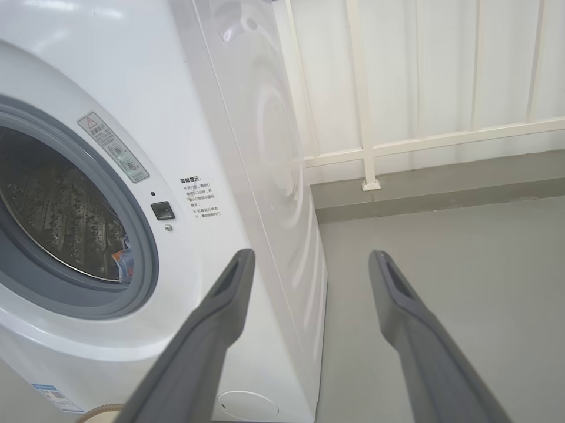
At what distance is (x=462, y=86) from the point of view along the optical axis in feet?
3.392

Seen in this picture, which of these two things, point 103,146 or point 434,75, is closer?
point 103,146

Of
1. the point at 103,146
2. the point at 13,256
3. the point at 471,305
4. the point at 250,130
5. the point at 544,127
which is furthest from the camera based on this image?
the point at 544,127

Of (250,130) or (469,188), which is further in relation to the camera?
(469,188)

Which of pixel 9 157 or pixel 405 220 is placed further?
pixel 405 220

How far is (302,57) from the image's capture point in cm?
111.2

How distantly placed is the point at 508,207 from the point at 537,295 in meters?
0.464

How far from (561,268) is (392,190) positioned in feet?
2.015

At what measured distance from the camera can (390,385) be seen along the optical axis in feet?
1.732

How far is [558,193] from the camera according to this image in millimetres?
933

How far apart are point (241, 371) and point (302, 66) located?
106.1 cm

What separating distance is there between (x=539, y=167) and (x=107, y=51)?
1352mm

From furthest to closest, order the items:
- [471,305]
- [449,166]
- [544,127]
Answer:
1. [449,166]
2. [544,127]
3. [471,305]

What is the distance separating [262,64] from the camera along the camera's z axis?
0.444 meters

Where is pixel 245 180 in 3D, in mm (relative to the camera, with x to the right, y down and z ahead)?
(-41, -35, 335)

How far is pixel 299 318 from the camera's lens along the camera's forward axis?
0.485m

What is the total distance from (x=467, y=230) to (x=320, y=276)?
1.805ft

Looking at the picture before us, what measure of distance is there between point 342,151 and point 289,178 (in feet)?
2.473

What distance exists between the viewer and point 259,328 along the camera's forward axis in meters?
0.382

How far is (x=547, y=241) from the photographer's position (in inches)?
29.72

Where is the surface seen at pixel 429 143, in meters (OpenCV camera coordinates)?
(0.580, -0.271, 1.118)

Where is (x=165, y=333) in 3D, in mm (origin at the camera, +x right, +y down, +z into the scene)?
(-183, 193, 453)

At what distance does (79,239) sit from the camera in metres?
0.574
